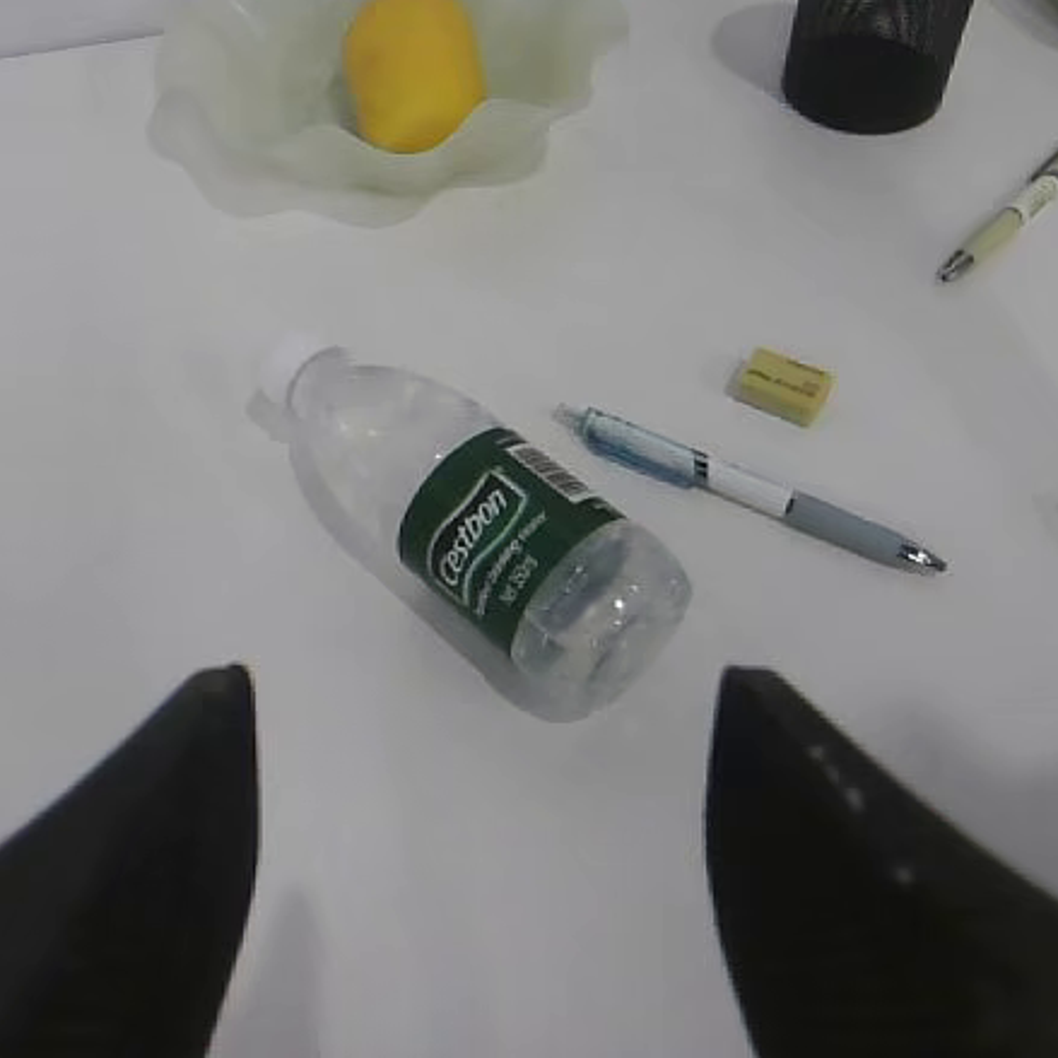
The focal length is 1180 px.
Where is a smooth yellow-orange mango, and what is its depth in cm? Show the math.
Location: (413, 56)
Edge pixels: (345, 79), (475, 53)
Size in the image = √((475 − 345)² + (79 − 53)²) = 133 px
Physical size ≈ 6.2 cm
Distance from the camera = focal length × physical size ÷ size in the image = 1180 × 6.2 ÷ 133 = 55.0 cm
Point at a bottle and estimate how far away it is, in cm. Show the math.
Location: (562, 582)
Edge pixels: (404, 565), (525, 444)
Size in the image = √((525 − 404)² + (565 − 444)²) = 171 px
Physical size ≈ 5.6 cm
Distance from the camera = focal length × physical size ÷ size in the image = 1180 × 5.6 ÷ 171 = 38.6 cm
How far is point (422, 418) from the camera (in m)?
0.464
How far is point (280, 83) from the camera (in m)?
0.588
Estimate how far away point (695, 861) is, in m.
0.348
